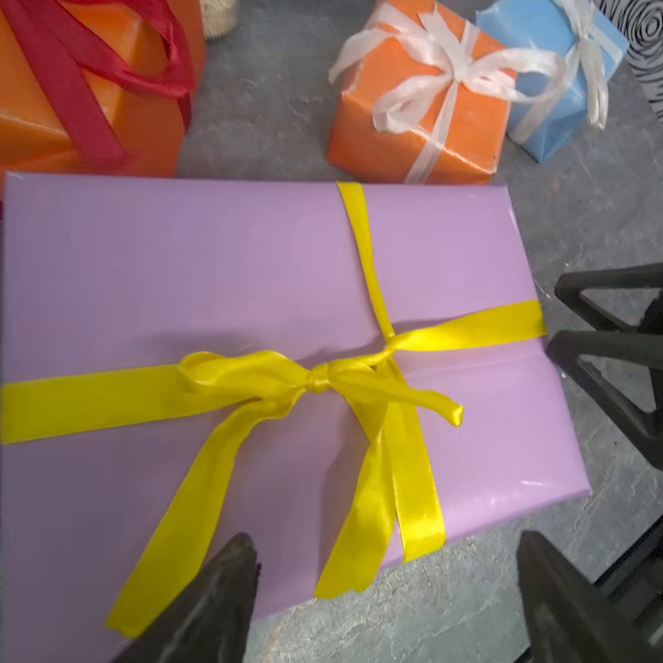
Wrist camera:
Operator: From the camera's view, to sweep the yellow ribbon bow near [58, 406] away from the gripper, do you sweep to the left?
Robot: yes
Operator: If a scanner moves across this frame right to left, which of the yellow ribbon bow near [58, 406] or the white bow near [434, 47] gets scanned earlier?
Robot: the white bow
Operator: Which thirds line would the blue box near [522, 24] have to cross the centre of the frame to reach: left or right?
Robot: left
